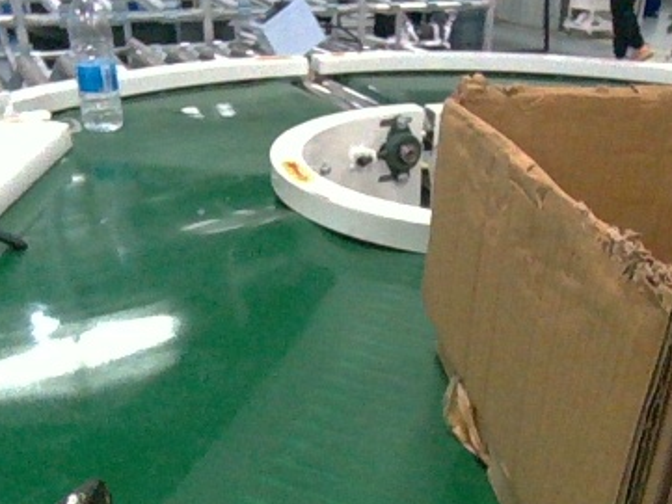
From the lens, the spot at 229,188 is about 96.4 centimeters away.
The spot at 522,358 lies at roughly 35.4 centimeters from the camera.
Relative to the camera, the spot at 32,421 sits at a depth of 50.4 centimeters.
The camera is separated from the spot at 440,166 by 50.1 centimeters.
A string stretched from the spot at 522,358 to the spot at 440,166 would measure 18.3 centimeters.
